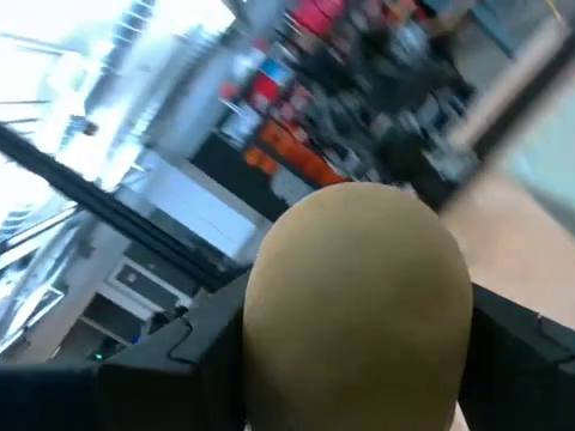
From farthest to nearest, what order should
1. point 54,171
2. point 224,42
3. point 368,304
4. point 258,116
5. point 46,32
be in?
1. point 224,42
2. point 46,32
3. point 258,116
4. point 54,171
5. point 368,304

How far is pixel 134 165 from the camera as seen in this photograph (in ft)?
16.000

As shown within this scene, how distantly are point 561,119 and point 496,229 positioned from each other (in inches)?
10.20

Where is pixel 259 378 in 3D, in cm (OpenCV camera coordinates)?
(-0.5, 3.1, 7.5)

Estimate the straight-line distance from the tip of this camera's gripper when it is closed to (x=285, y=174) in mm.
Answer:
2822

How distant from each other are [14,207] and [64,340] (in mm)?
1611

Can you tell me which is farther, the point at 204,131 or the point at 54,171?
the point at 204,131

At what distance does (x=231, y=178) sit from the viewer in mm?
4646

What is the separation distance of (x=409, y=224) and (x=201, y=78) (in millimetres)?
4955

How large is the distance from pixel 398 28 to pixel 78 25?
3.133 meters

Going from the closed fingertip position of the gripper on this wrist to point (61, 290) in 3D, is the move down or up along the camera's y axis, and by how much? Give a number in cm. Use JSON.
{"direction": "down", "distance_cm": 85.4}

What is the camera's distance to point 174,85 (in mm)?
4640

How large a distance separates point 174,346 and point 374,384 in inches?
1.39

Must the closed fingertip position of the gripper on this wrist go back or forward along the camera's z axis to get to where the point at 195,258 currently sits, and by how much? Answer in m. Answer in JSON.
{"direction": "forward", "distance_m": 0.573}

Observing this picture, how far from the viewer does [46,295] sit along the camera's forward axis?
4605 mm

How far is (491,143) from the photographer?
62.7 cm

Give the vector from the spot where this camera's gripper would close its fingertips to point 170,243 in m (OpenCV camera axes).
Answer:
(-0.215, 0.029, 0.567)

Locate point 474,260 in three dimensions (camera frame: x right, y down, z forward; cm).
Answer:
(24.9, 6.0, 50.5)

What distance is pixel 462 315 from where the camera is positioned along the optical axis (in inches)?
2.84

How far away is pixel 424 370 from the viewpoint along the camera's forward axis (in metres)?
0.069

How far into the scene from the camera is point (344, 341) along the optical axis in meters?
0.068

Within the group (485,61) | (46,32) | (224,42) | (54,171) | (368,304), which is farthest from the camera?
(224,42)

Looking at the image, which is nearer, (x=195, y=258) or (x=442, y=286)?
(x=442, y=286)

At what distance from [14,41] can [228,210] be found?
8.618ft

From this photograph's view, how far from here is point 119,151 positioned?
15.591 ft

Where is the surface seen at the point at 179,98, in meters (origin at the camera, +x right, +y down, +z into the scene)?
(-1.283, -1.386, 4.691)

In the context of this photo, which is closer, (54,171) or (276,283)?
(276,283)
